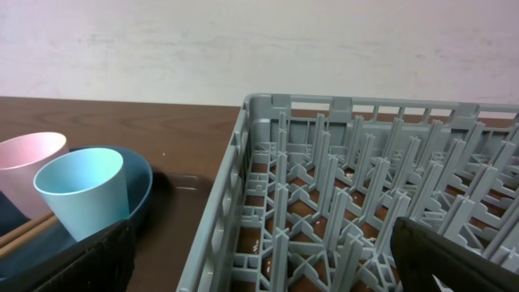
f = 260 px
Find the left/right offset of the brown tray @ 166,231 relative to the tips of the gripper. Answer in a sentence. Seen from the wrist camera, the brown tray @ 166,231 is offset from the fingertips by 10.5 cm left.
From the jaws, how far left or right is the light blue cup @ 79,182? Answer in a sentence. Compared with the fingertips, the light blue cup @ 79,182 sits off to the side by 19.4 cm left.
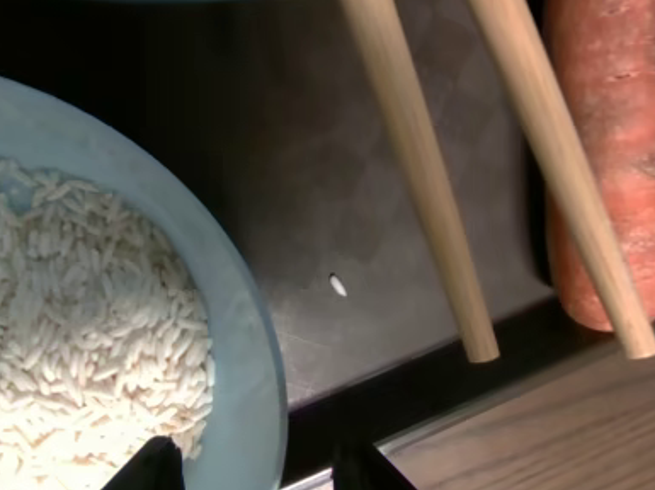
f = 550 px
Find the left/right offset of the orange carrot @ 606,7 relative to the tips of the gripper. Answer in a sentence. Seen from the wrist camera, the orange carrot @ 606,7 is offset from the fingertips by 7.6 cm right.
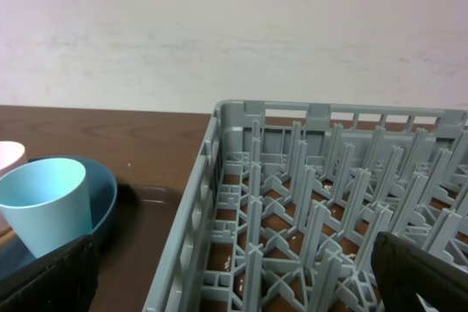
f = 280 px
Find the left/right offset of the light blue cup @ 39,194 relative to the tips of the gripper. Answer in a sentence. Seen from the wrist camera, the light blue cup @ 39,194 is offset from the fingertips by 19.4 cm left.
